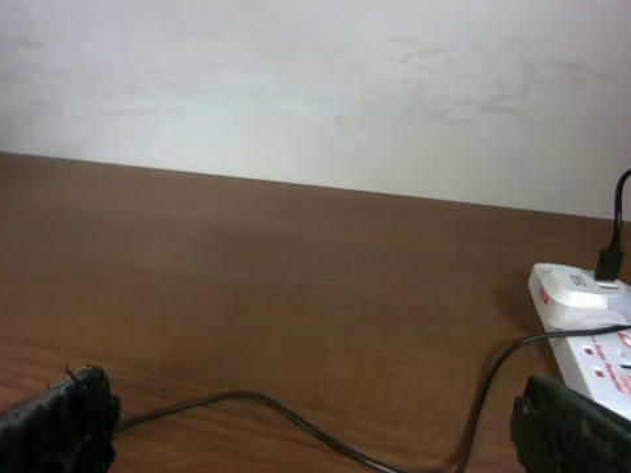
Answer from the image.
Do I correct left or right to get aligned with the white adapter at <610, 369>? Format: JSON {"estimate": "right"}
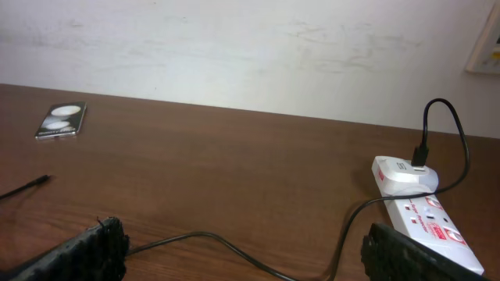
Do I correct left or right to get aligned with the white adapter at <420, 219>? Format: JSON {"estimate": "right"}
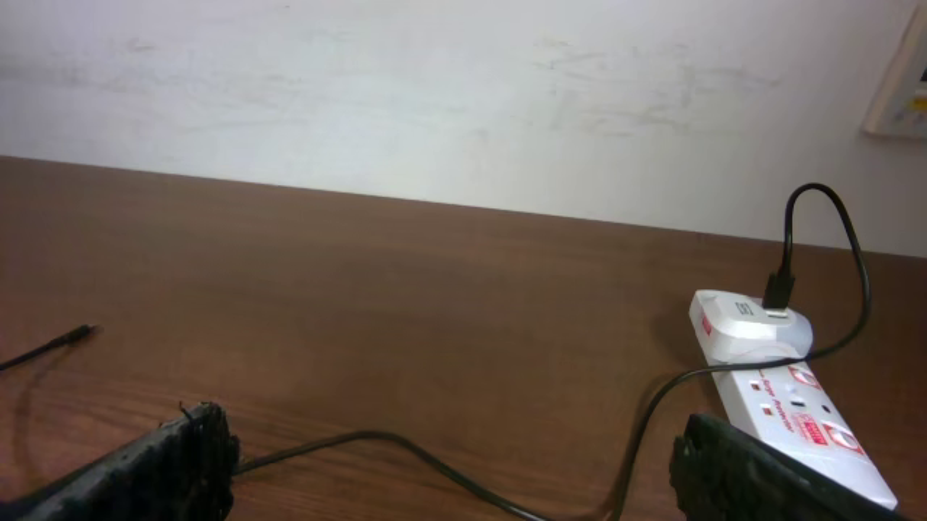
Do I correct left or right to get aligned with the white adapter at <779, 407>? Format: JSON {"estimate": "right"}
